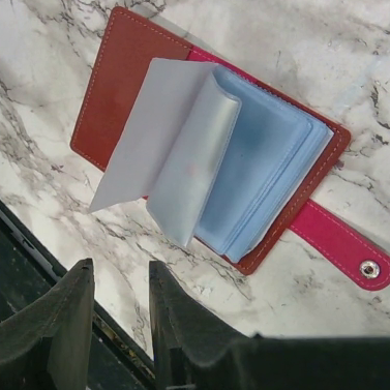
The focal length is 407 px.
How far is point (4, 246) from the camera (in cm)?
41.1
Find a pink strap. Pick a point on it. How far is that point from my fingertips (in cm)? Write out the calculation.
Where the fingertips would meet: pixel (120, 268), depth: about 14.9 cm
Pink strap: pixel (342, 249), depth: about 21.6 cm
Ahead = object depth - fingertip depth = 21.6 - 14.9 = 6.7 cm
Right of the fingertips: about 11.6 cm
Down from the fingertips: about -0.1 cm
Total distance = sqrt(ahead^2 + right^2 + down^2) = sqrt(6.7^2 + 11.6^2 + (-0.1)^2) = 13.4 cm
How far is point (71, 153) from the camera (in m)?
0.323
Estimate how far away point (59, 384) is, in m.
0.083
